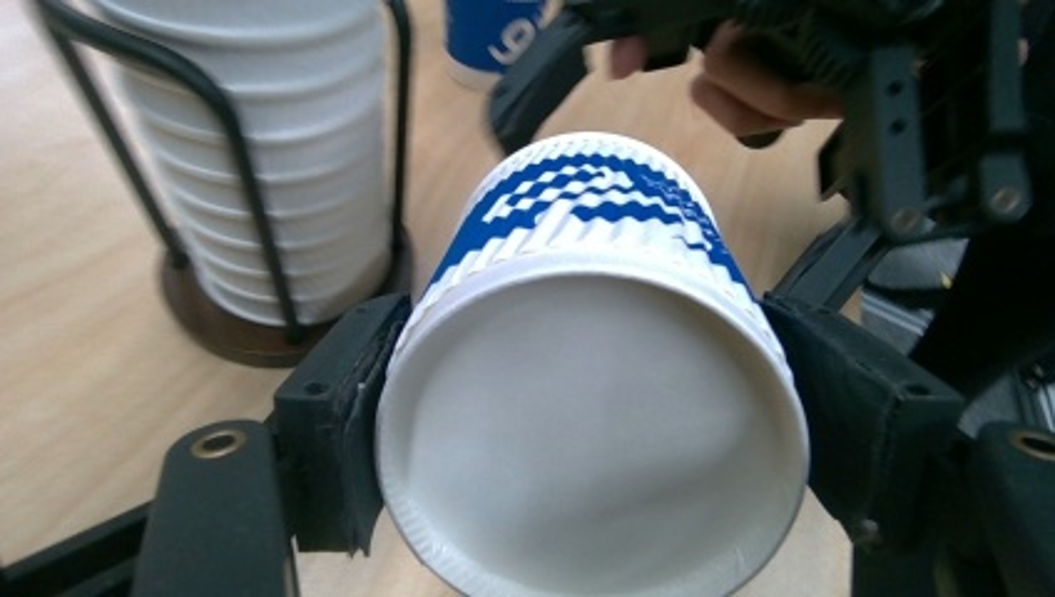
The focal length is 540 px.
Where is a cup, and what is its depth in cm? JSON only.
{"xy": [590, 434], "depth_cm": 7.3}
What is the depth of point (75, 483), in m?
0.18
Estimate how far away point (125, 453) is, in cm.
19.0
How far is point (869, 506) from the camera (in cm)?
6.9
